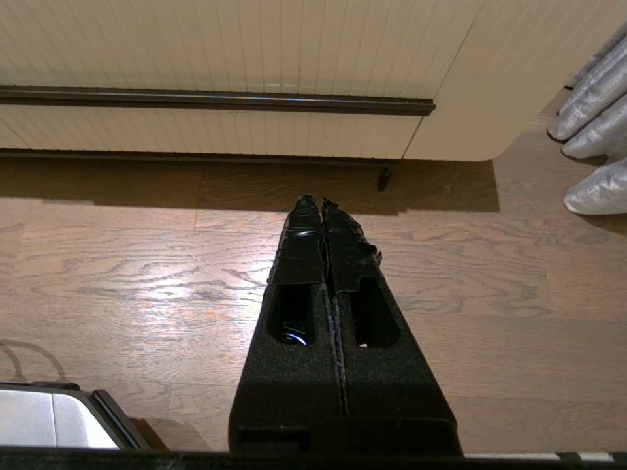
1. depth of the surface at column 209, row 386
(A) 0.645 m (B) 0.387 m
A
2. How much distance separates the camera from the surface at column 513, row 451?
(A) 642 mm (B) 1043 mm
A
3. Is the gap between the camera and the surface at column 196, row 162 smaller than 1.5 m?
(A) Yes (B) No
A
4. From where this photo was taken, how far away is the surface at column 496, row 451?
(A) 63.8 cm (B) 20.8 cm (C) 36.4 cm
A
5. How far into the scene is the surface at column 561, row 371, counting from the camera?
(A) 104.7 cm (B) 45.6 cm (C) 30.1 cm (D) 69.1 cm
D
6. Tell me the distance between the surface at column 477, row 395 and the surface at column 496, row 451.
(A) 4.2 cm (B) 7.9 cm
B
